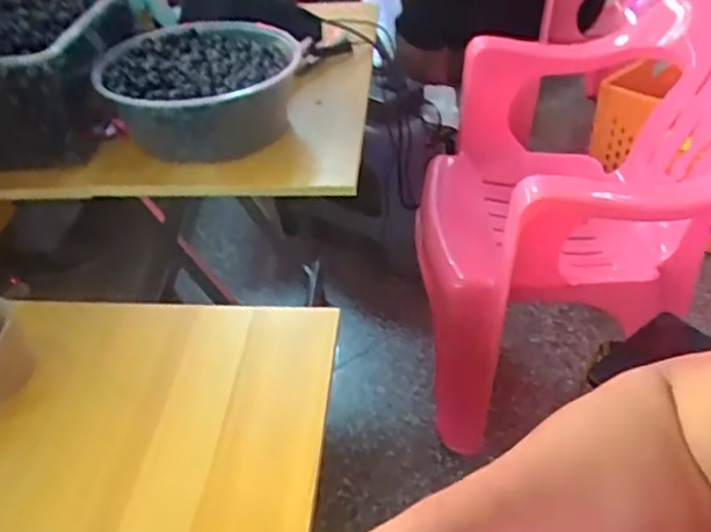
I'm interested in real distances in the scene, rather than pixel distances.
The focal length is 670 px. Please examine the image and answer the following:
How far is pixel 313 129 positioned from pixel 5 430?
1.649 ft

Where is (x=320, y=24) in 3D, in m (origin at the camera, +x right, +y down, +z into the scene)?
(-0.052, -0.364, 1.014)

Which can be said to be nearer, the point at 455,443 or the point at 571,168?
the point at 455,443

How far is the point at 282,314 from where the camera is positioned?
56.0cm

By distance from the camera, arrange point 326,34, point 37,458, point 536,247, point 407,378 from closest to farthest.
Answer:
point 37,458 → point 536,247 → point 326,34 → point 407,378

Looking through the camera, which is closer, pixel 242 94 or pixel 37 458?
pixel 37 458

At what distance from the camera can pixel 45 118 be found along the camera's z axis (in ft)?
2.410

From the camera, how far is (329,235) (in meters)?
1.455

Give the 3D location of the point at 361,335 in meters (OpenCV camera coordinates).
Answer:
(0.011, 0.135, 1.306)

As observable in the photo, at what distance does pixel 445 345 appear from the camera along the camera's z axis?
3.335ft

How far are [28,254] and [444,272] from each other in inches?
34.96

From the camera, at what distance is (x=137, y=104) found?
72.1cm

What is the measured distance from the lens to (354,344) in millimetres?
1284

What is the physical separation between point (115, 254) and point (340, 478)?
1.899 ft

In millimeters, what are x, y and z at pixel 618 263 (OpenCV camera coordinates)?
(370, -3, 944)

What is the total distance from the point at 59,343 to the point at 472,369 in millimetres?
645

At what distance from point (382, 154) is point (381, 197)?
102mm

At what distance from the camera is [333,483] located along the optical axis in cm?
105.8

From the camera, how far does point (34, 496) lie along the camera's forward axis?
0.451 meters

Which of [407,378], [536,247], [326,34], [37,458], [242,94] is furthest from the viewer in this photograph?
[407,378]

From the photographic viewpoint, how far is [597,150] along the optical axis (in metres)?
1.629

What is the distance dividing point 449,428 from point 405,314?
0.342 metres

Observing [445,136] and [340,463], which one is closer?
[340,463]
